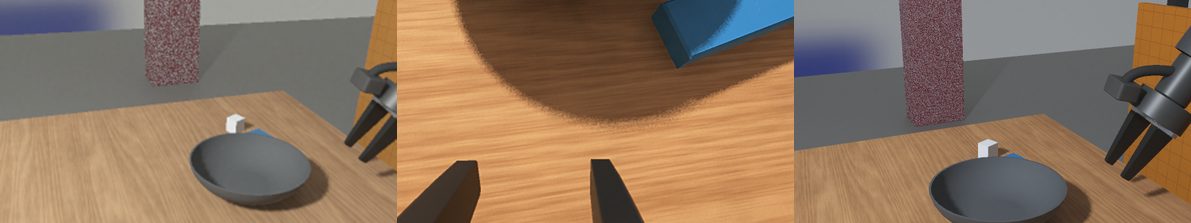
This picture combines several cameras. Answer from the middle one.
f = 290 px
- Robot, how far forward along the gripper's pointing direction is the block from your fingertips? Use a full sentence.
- The along-axis distance from the fingertips to the block works out to 8.1 cm.
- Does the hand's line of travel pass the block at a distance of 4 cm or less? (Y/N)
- N
